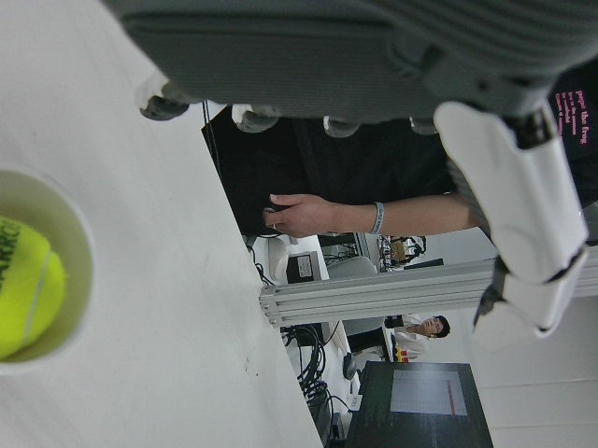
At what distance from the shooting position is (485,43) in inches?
2.56

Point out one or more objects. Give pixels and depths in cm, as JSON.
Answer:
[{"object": "ball", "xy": [23, 290], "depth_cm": 22.0}]

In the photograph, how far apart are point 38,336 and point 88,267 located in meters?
0.04

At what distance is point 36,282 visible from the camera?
0.23 m

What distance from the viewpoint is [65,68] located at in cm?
36.9

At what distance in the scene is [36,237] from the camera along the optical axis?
0.769ft

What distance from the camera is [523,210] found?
115mm

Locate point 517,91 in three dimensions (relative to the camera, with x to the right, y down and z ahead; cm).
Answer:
(4.0, -2.4, 8.0)

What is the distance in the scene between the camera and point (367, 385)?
1.33 meters

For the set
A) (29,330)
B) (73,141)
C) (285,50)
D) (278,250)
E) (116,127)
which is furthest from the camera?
(278,250)

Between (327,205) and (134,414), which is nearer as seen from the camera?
(134,414)

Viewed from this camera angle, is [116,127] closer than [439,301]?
Yes

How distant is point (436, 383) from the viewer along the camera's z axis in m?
1.31

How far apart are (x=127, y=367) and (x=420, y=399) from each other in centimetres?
106.5

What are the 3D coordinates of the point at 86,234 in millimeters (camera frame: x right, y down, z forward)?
(-120, 7, 242)

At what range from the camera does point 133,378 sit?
0.39 metres

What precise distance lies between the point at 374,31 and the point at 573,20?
31 mm

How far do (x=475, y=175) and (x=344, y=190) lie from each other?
69.8 centimetres
